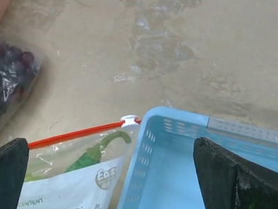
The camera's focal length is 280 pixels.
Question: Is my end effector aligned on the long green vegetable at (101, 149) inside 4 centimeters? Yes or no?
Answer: no

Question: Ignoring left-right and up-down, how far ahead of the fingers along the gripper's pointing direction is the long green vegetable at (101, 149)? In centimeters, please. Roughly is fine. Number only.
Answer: 5

